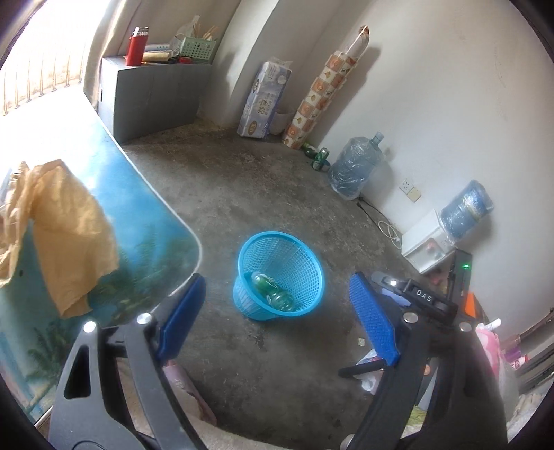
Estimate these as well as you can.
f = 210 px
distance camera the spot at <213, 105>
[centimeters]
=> approximately 120.6 cm
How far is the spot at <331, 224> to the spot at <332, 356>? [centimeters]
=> approximately 69.6 cm
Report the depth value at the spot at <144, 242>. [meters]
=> approximately 0.175 m
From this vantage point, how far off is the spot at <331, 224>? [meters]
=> approximately 1.149 m
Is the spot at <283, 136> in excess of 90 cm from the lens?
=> yes
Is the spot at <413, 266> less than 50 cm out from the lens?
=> no
